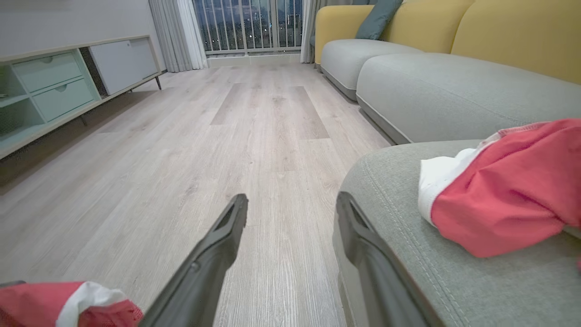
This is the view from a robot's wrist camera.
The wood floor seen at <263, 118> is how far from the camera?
1.594 m.
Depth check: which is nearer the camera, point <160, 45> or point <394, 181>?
Point <394, 181>.
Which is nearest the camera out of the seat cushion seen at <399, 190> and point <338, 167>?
The seat cushion seen at <399, 190>.
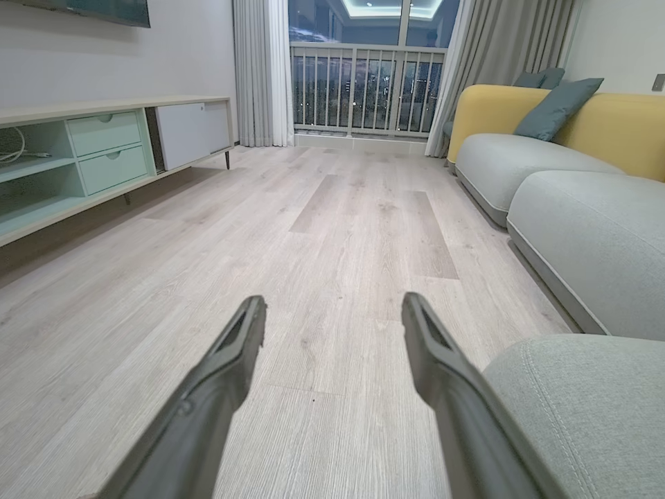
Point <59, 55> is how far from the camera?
1.566 m.
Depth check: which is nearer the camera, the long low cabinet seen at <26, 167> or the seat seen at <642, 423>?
The seat.
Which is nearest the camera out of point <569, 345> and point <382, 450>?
Point <569, 345>.
